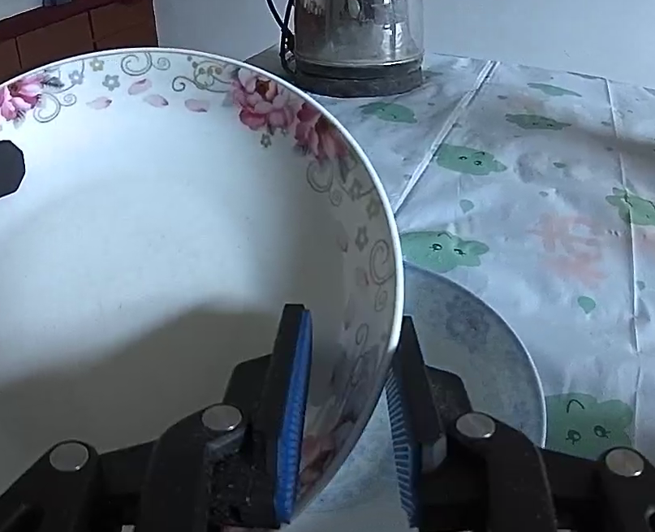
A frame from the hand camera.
hey which is further back, the spot at pixel (485, 1) or the spot at pixel (568, 88)
Answer in a sentence.
=> The spot at pixel (485, 1) is the more distant one.
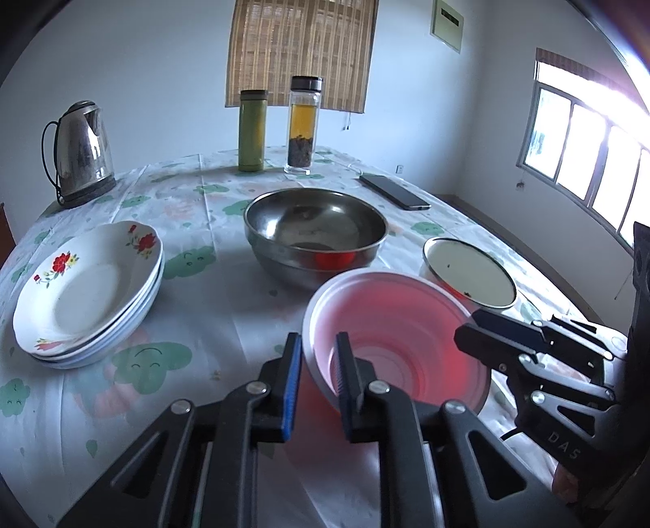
hey which is further back, the spot at pixel (475, 429) or the spot at pixel (247, 208)
Answer in a sentence.
=> The spot at pixel (247, 208) is the more distant one.
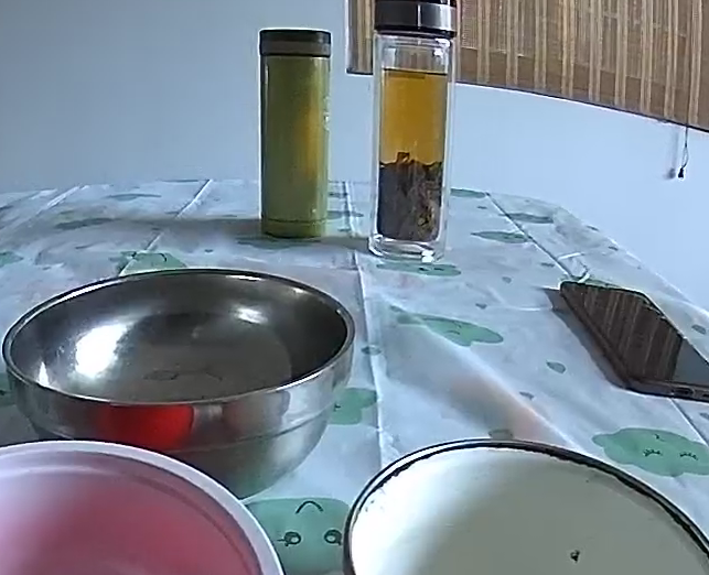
hey which is further back, the spot at pixel (74, 12) or the spot at pixel (379, 490)
Answer in a sentence.
=> The spot at pixel (74, 12) is the more distant one.
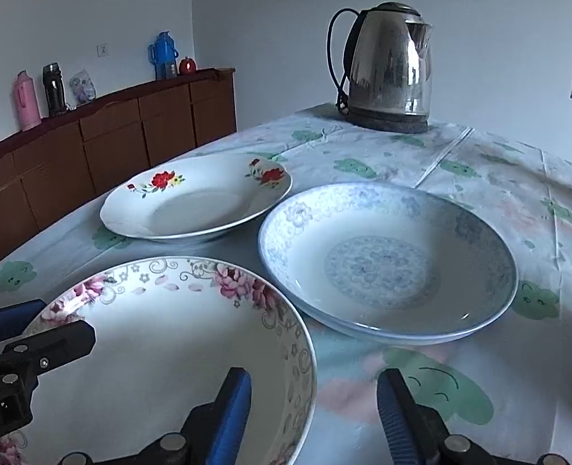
hey which is further back, the spot at pixel (334, 166) or the spot at pixel (322, 89)
Answer in a sentence.
=> The spot at pixel (322, 89) is the more distant one.
